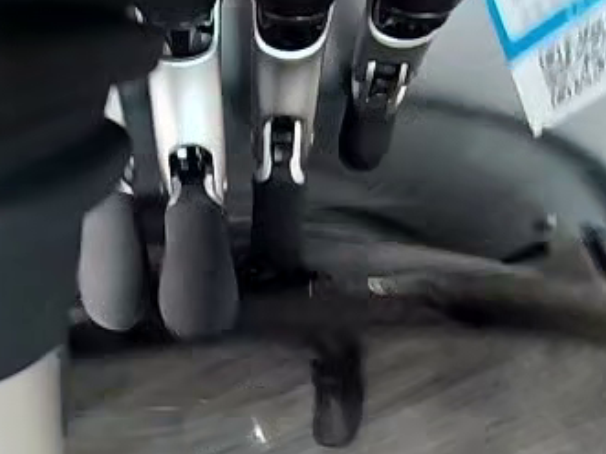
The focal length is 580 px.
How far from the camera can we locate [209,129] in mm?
144

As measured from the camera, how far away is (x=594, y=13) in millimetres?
169

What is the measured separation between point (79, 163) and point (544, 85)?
15.8 centimetres

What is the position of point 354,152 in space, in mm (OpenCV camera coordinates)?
(13, -20, 164)

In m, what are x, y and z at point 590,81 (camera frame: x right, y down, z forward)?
(0.082, -0.041, 0.187)

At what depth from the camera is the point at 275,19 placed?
127mm

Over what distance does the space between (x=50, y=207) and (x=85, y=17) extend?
1.7cm

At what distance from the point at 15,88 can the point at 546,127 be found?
17.8 centimetres

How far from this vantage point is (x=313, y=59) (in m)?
0.142

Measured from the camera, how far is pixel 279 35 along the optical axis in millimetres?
133

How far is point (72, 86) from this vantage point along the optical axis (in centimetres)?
5.1

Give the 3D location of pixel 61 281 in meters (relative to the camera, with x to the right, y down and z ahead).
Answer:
(-0.026, 0.006, 0.059)

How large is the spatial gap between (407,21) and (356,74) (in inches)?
1.07

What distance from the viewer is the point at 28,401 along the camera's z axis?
0.199ft

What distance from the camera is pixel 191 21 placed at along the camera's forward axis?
0.116 metres

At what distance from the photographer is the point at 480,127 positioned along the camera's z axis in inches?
7.30
